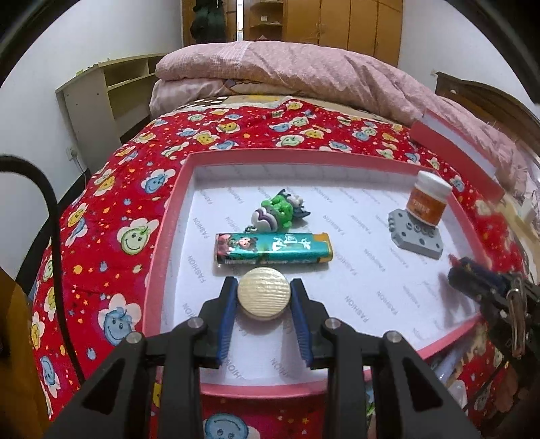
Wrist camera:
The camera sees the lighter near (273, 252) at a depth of 131 millimetres.
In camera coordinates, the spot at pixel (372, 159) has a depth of 178 millimetres.
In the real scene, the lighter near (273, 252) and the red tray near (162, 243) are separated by 70 millimetres, point to point.
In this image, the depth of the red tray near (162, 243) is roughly 116 millimetres.
